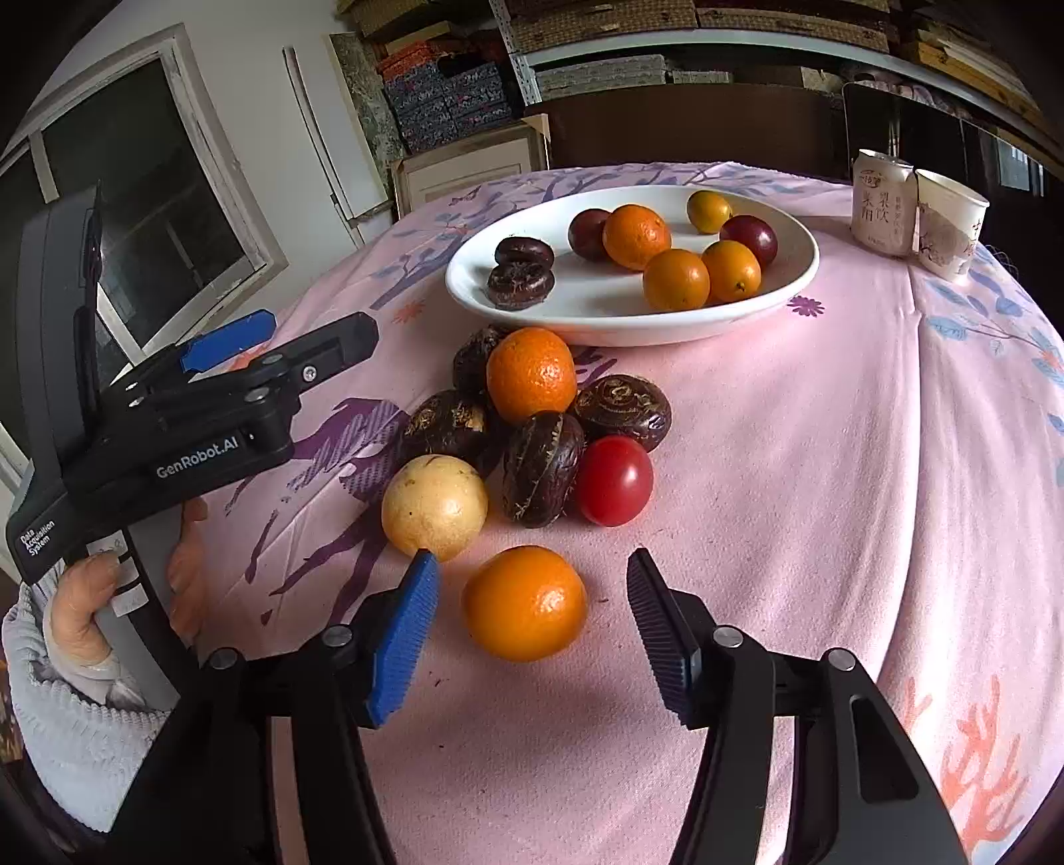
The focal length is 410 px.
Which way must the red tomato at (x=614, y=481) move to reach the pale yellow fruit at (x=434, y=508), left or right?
left
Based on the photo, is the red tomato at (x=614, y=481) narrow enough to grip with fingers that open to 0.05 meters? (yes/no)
Yes.
